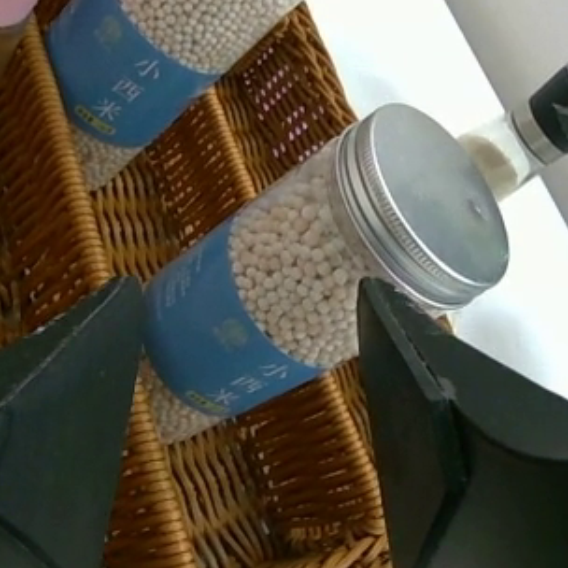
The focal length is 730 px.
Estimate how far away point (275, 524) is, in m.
0.29
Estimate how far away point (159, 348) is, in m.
0.24
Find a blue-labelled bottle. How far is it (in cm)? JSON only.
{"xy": [253, 309], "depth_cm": 21.4}
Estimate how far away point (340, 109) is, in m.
0.39
